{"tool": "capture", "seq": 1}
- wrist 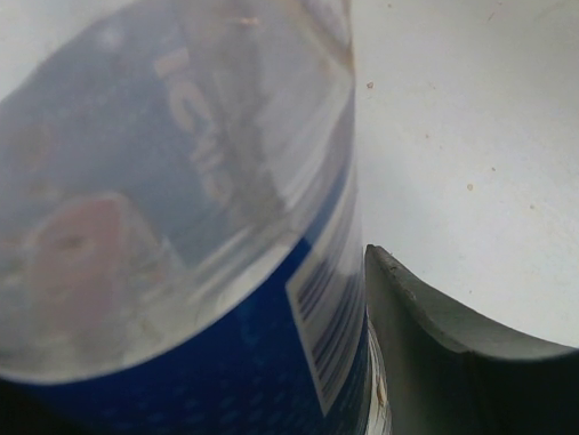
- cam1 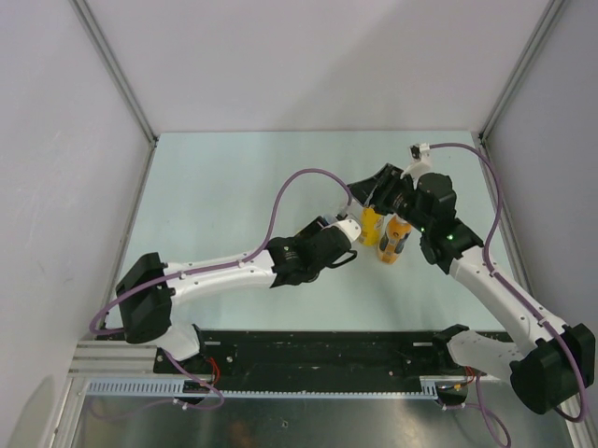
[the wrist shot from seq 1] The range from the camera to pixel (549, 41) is 22 centimeters.
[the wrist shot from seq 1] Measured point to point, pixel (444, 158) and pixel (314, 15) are 13 centimeters apart.
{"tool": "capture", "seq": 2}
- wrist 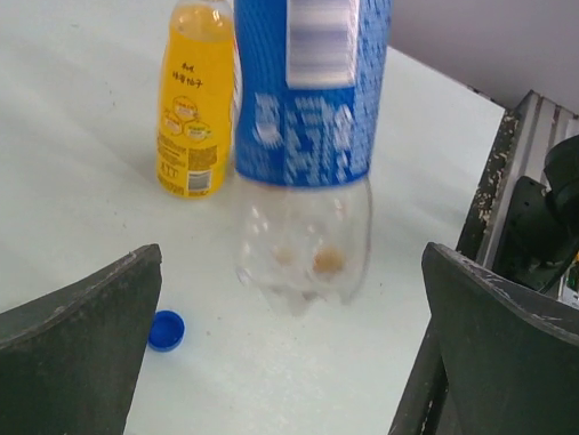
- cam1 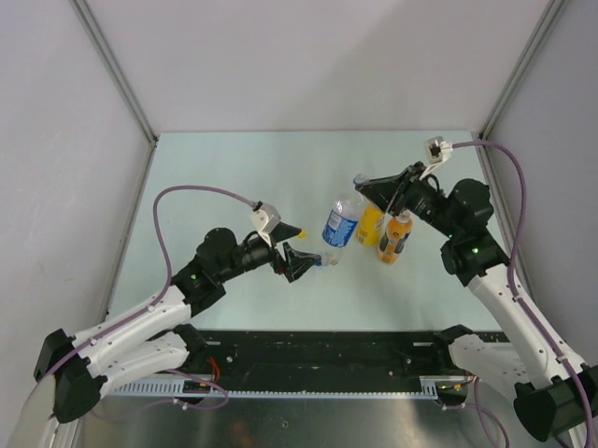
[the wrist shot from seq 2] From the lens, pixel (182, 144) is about 37 centimeters away.
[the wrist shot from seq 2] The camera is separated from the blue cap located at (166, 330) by 36 centimeters.
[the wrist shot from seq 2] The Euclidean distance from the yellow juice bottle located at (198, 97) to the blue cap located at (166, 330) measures 18 centimeters.
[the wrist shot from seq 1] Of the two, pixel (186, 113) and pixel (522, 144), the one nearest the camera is pixel (522, 144).
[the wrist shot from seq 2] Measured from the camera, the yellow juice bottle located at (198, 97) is 34 centimeters away.
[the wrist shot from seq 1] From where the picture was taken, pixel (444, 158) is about 26 centimeters away.
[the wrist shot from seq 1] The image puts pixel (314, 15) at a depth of 29 centimeters.
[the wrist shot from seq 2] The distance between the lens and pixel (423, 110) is 60 centimeters.
